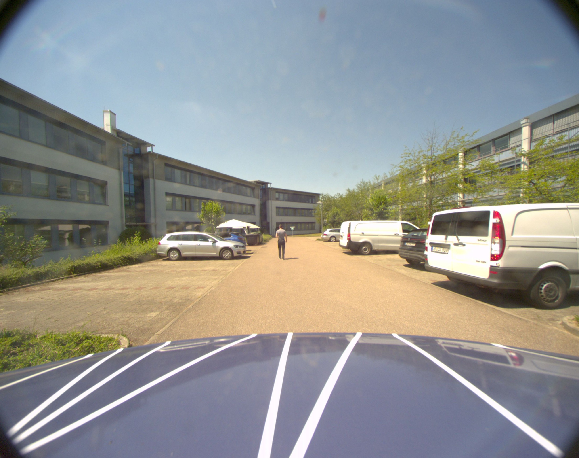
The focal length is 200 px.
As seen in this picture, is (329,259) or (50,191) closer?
(329,259)

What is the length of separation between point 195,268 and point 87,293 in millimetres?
3707

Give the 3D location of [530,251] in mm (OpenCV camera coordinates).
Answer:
(4085, 349, 3467)

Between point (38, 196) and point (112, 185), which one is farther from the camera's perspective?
point (112, 185)

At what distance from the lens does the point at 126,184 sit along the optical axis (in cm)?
1935

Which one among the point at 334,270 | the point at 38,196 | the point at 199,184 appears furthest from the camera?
the point at 199,184

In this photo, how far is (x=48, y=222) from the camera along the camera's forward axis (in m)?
12.6

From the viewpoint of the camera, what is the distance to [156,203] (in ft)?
70.0

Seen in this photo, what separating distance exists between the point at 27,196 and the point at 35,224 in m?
1.61

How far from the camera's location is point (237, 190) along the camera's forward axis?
1305 inches

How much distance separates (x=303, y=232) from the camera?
1879 inches

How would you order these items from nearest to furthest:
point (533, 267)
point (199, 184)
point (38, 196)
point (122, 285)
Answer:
point (533, 267), point (122, 285), point (38, 196), point (199, 184)

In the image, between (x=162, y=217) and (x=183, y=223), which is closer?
(x=162, y=217)

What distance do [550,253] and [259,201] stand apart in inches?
1465

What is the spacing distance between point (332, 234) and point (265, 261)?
13019 mm

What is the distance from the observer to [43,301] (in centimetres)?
495

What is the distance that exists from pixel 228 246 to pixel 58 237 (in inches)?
480

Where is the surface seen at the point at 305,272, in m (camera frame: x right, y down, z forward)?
(0.57, 1.55, 7.78)

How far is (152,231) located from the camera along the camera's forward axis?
20.9 m

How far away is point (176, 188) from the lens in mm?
23402

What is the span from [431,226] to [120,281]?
9428 mm

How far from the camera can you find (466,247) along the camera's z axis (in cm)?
401

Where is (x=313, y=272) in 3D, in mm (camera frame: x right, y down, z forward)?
(884, 1546, 7734)
